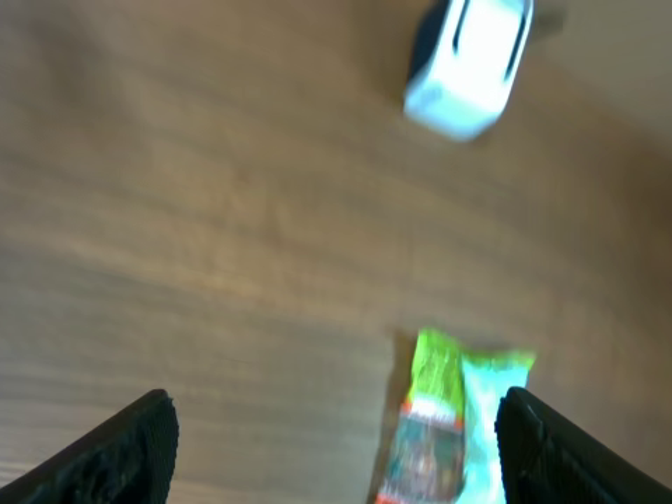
viewer distance to the spot at pixel (x=653, y=122):
63 cm
the spot at pixel (x=570, y=84) depth:
58 cm
distance from the spot at pixel (x=119, y=430) to the spot at pixel (x=634, y=405):
62 cm
the spot at pixel (x=570, y=84) to the spot at pixel (x=653, y=122) straight line:
16 cm
the spot at pixel (x=119, y=430) z distance from camera:
7 cm
Euclidean the spot at pixel (x=121, y=469)–the spot at pixel (x=67, y=437):
24 cm
